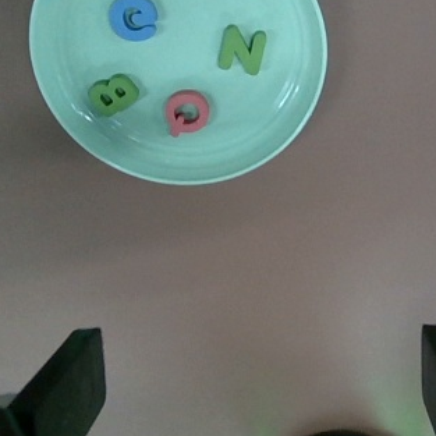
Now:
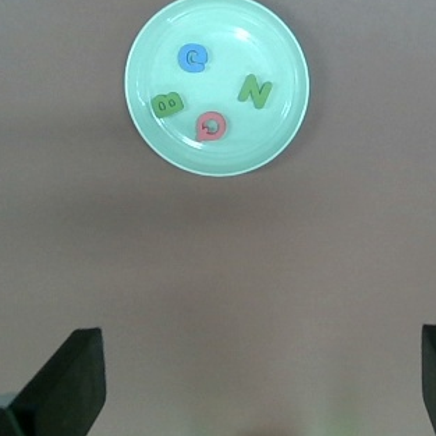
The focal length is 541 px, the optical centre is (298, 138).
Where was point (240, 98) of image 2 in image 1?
[221, 63]
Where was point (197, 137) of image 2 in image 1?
[170, 131]
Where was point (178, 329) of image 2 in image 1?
[206, 347]
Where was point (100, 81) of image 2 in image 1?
[2, 78]
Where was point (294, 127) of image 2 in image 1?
[313, 92]
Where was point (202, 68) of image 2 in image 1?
[153, 31]
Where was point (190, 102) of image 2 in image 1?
[147, 84]
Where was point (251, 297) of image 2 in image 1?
[288, 299]
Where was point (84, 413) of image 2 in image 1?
on the gripper
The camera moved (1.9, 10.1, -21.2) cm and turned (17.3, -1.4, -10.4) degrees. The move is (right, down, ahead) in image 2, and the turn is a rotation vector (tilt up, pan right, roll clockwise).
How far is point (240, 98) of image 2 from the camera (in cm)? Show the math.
In image 1: (221, 63)
Lens distortion: small
Without the rotation = (221, 63) rotated by (-17.3, 1.4, 10.4) degrees = (234, 215)
Parallax in y = 215 − 98 = 117 px
Pixels from centre = 215 − 138 = 77 px
Depth = (focal length × move down − pixels from centre × move ahead) / parallax = (541 × 10.1 − 77 × (-21.2)) / 117 = (5464.1 − (-1632.4)) / 117 = 7096.5 / 117 = 60.7 cm
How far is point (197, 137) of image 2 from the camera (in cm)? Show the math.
In image 1: (170, 131)
Lens distortion: small
Without the rotation = (170, 131) rotated by (-17.3, 1.4, 10.4) degrees = (168, 274)
Parallax in y = 274 − 137 = 137 px
Pixels from centre = 274 − 138 = 136 px
Depth = (focal length × move down − pixels from centre × move ahead) / parallax = (541 × 10.1 − 136 × (-21.2)) / 137 = (5464.1 − (-2883.2)) / 137 = 8347.3 / 137 = 60.9 cm
